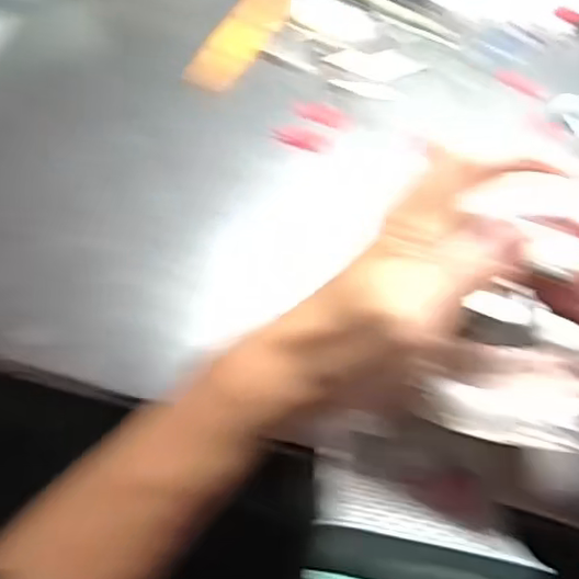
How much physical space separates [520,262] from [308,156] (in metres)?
0.20

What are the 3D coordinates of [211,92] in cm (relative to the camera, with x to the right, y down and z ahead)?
(-5.2, -13.0, 42.9)

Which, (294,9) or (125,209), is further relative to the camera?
(294,9)

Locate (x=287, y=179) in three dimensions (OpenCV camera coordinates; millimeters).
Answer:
(-1, -68, 403)

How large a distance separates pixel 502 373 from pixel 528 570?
7.0 cm

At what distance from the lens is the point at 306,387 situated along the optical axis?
249 millimetres

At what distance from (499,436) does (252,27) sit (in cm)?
32.8

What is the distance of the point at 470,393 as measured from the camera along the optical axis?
0.840 ft

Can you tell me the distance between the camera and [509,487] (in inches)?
12.63

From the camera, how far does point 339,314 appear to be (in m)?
0.24

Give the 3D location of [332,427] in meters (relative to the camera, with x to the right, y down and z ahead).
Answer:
(0.021, 0.066, 0.315)

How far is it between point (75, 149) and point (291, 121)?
0.14 m

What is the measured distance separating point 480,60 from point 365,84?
94 millimetres

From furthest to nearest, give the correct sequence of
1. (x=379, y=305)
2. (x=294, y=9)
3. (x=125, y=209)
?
(x=294, y=9), (x=125, y=209), (x=379, y=305)

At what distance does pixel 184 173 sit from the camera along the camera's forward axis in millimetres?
410

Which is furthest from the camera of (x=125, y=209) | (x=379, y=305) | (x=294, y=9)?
(x=294, y=9)

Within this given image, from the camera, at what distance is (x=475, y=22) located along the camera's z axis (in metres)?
0.48

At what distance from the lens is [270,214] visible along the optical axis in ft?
1.30

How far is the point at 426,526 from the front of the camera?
26.5 cm

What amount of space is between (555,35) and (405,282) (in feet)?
1.13

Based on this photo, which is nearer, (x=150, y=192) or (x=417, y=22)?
(x=150, y=192)

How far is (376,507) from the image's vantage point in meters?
0.27

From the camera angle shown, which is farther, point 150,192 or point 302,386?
point 150,192
